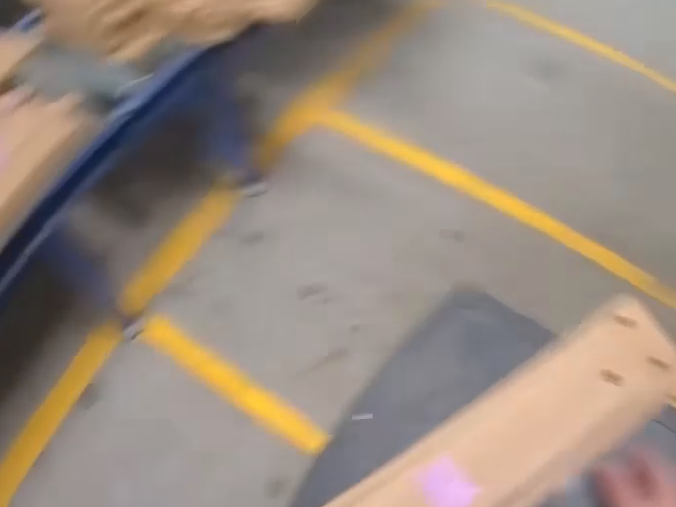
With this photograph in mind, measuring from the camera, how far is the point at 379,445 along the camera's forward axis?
58.4cm

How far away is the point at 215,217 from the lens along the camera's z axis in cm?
169.9

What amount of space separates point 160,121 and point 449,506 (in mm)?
1391

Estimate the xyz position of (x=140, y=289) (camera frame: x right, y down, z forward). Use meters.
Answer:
(-0.545, 0.085, 1.616)

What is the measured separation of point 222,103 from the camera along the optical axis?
5.675 feet

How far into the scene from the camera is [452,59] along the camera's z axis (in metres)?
1.665

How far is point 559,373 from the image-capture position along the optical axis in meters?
0.567

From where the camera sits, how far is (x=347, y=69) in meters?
1.720

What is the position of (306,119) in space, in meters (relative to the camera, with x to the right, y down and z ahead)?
(-0.097, -0.390, 1.736)

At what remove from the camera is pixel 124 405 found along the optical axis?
143.3 centimetres

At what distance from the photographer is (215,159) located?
5.614ft

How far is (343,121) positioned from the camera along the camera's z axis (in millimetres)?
1736

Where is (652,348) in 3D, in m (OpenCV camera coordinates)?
(0.336, 0.093, 0.582)
